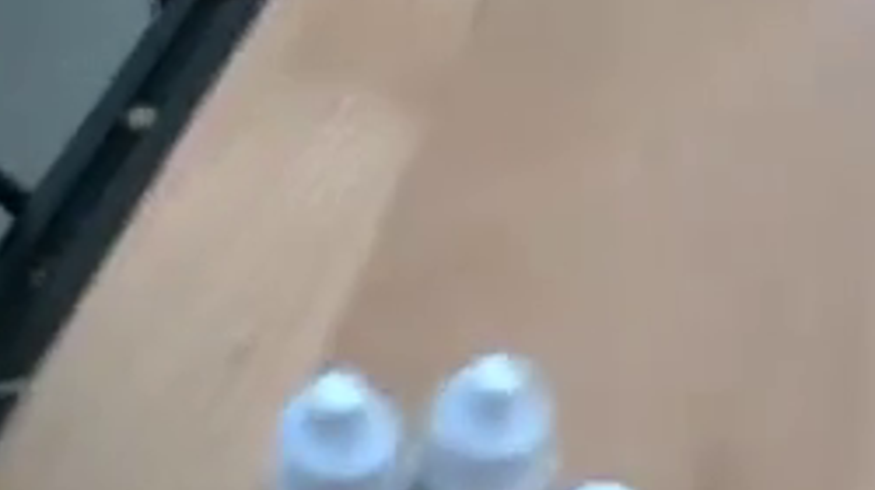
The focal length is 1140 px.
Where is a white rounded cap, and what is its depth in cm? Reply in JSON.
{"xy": [337, 470], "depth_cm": 13.4}
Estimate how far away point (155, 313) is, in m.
0.197
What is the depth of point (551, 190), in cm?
22.1
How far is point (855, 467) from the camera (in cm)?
19.0
